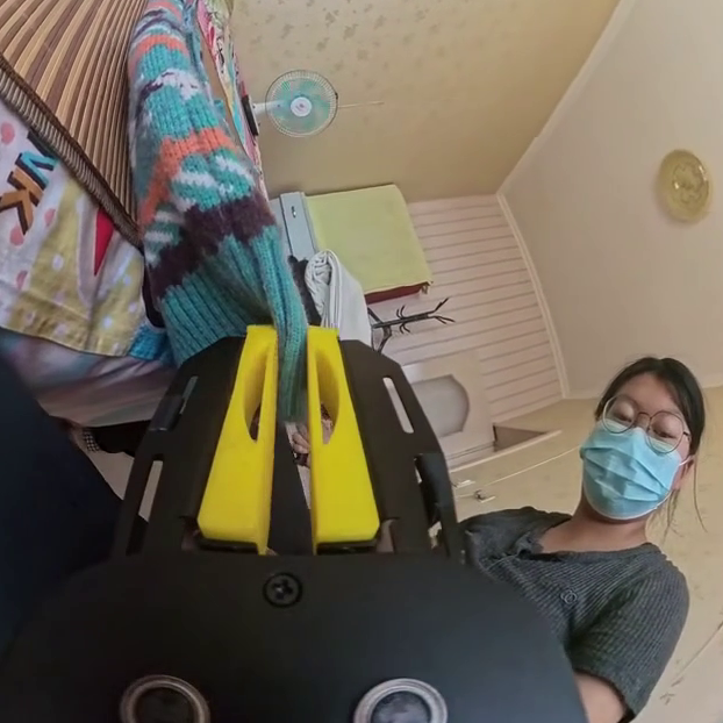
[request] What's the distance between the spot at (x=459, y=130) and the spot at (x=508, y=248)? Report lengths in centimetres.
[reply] 157.9 centimetres
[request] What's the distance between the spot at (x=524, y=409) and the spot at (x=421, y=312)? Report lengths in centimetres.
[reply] 159.3 centimetres
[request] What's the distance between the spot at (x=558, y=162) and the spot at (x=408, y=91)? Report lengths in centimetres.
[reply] 168.1 centimetres
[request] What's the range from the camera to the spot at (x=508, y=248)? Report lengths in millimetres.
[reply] Around 3624 millimetres.
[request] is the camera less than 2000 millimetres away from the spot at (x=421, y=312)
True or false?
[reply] False.
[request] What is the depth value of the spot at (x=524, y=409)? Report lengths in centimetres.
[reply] Roughly 345.5 centimetres from the viewpoint.
